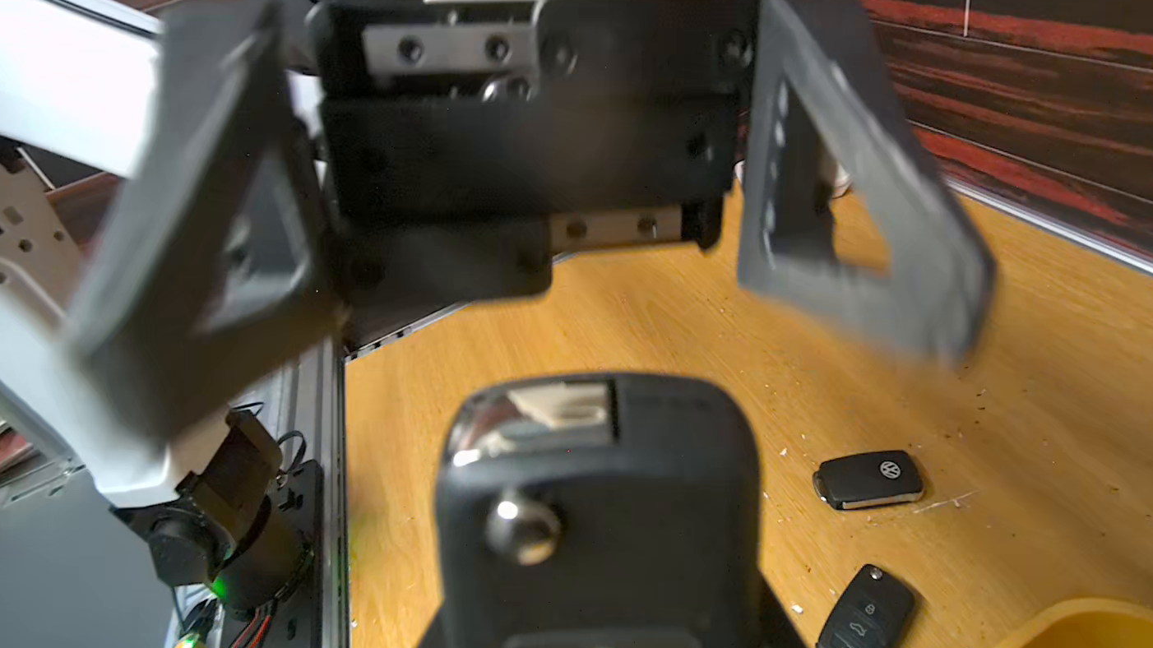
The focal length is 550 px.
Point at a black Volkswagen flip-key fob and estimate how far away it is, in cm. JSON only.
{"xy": [867, 479], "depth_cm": 38.8}
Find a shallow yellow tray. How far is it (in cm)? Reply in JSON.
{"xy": [1085, 646], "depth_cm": 27.6}
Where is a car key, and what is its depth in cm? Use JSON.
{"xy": [867, 622], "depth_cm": 32.2}
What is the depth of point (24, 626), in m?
0.479
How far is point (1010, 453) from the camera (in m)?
0.392
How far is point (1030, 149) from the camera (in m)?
0.555
